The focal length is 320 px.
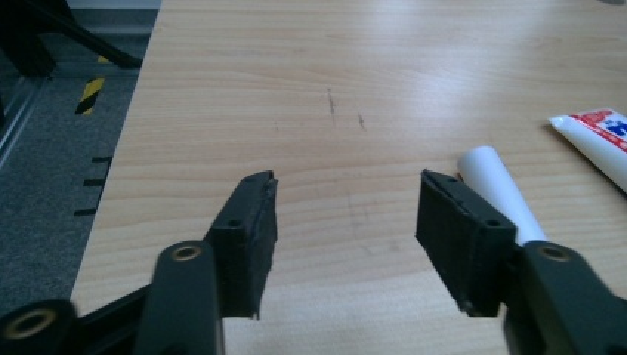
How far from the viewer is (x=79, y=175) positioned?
918 millimetres

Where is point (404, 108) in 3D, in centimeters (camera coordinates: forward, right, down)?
(25.5, 7.2, -5.5)

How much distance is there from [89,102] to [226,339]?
48.75 inches

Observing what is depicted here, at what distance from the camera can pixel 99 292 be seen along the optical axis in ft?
0.513

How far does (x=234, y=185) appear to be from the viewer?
0.200 m

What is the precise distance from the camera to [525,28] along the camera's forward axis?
349 millimetres

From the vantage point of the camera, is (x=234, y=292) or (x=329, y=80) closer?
(x=234, y=292)

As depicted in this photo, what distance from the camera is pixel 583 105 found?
0.903ft

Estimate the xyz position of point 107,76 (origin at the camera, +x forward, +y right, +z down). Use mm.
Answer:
(1179, -765, -377)

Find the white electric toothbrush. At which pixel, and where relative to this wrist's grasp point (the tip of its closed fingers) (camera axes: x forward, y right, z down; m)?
[497,194], offset (0.076, 0.100, 0.002)

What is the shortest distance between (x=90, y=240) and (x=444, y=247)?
0.582 feet

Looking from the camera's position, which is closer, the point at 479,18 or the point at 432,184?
the point at 432,184

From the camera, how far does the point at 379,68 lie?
0.285 m

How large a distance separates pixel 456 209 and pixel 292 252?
112mm

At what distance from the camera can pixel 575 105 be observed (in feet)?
0.901

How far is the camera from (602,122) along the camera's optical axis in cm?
23.4

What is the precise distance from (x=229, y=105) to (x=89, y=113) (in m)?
1.080

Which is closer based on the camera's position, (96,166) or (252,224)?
(252,224)
